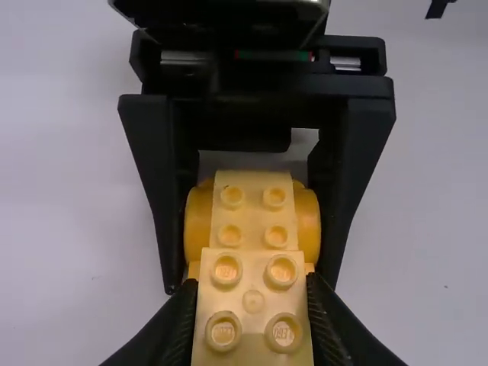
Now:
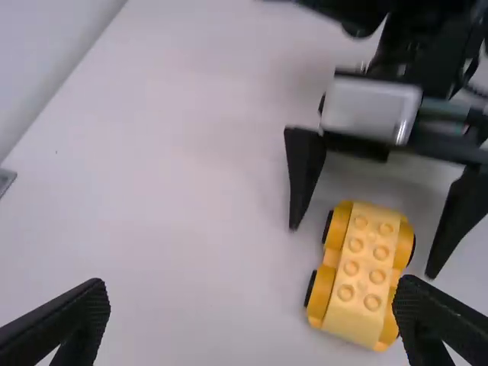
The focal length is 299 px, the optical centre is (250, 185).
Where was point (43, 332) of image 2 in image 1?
on the gripper
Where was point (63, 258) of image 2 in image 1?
out of view
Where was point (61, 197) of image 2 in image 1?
out of view
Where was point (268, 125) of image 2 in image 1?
[87, 109]
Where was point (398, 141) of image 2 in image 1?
moved
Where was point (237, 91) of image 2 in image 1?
[35, 74]
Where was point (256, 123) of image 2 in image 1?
[67, 109]
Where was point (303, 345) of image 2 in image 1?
out of view
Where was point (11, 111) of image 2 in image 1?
out of view
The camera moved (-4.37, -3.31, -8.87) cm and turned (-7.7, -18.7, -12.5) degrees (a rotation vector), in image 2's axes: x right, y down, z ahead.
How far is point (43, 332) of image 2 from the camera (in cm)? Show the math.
In image 1: it moves with the camera, so can't triangulate
Estimated depth ≈ 6.6 cm
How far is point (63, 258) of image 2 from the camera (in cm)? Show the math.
In image 1: out of view, so can't triangulate
Estimated depth ≈ 26.1 cm
